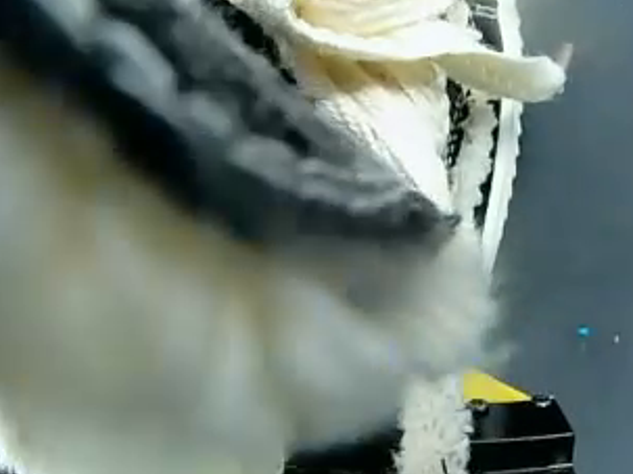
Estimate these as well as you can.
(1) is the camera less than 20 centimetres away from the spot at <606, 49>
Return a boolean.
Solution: true
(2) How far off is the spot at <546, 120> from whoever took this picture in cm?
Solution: 12.3
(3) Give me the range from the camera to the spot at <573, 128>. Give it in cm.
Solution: 12.1
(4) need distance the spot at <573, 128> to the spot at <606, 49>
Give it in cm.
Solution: 3.2
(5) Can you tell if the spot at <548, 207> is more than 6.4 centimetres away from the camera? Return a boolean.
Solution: true
